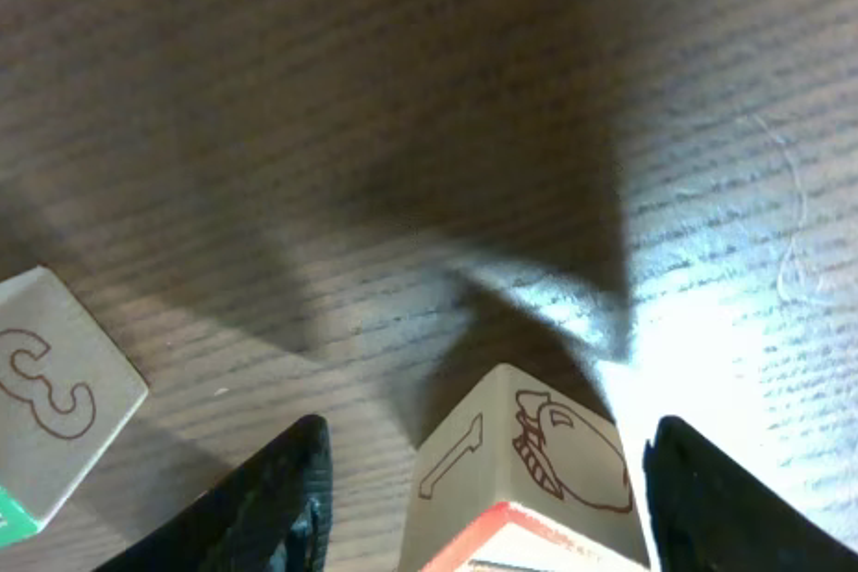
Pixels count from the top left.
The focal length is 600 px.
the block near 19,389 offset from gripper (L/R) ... left by 68 mm
